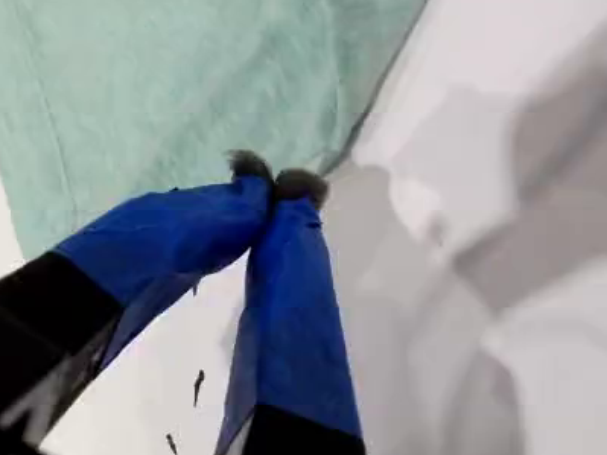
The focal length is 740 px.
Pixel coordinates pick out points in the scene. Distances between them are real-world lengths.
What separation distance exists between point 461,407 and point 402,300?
0.096ft

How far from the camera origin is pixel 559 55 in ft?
0.566

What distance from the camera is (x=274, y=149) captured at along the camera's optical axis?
21.3 cm

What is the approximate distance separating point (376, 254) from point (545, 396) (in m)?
0.052

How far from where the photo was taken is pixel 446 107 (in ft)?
0.610

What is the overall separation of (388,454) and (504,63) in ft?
0.325

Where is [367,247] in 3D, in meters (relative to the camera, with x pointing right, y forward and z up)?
(0.017, 0.194, -0.005)

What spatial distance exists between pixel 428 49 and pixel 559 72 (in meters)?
0.033

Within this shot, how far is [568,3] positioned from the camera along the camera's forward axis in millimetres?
172

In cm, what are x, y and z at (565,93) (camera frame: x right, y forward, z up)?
(5.8, 17.2, 3.0)

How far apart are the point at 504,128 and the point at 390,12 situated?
45mm

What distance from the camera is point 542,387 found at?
16.9 centimetres

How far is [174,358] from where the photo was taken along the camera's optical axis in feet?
0.753

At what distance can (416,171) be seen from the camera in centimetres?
18.9

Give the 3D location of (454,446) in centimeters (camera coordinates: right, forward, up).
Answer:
(3.6, 17.9, -5.2)

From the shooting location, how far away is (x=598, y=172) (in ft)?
0.547

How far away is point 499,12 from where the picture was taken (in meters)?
0.180
